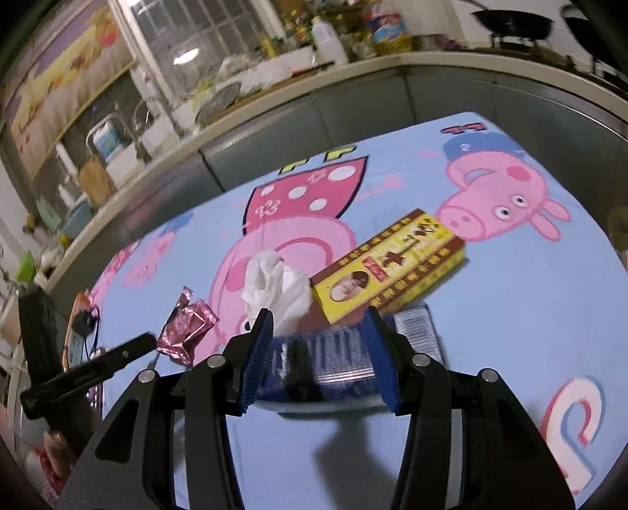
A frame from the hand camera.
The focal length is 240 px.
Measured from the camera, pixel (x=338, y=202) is 292 mm away.
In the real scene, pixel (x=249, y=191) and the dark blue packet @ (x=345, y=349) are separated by 372 mm, point to point.
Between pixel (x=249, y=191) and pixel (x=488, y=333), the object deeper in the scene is pixel (x=249, y=191).
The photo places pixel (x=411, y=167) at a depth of 284 mm.
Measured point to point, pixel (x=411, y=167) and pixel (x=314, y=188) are 137 mm apart.
